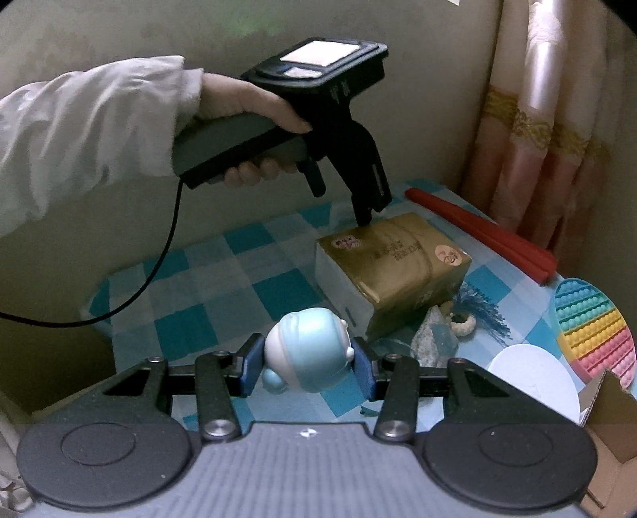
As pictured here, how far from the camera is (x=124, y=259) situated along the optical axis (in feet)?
1.038

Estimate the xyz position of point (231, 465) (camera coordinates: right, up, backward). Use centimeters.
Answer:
(-1.5, -3.8, -4.8)

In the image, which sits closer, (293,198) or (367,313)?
(367,313)

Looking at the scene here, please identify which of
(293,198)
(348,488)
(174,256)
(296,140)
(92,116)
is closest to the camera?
(348,488)

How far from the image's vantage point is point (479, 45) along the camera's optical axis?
365 mm

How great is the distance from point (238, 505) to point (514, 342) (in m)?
0.324

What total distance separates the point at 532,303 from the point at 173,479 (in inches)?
15.95

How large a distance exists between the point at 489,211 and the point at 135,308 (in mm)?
608

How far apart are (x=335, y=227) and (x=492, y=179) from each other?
1.392 feet

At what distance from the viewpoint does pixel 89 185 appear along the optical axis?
157mm

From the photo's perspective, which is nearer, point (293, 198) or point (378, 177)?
point (378, 177)

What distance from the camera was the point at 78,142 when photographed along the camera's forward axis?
127 mm

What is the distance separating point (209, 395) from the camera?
0.247ft

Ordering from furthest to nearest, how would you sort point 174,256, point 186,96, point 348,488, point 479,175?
1. point 479,175
2. point 174,256
3. point 186,96
4. point 348,488

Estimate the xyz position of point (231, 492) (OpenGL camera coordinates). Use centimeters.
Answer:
(-1.4, -3.9, -4.0)

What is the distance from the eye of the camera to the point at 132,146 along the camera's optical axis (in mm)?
152

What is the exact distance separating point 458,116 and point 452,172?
5.38 inches

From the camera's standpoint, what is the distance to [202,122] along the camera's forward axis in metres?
0.184

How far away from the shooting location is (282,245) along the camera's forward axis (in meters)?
0.362

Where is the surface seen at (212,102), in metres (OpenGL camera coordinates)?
(-0.068, 0.118, -0.173)

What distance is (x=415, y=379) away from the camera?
0.085 meters

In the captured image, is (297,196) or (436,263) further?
(297,196)

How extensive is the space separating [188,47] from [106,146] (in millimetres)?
154
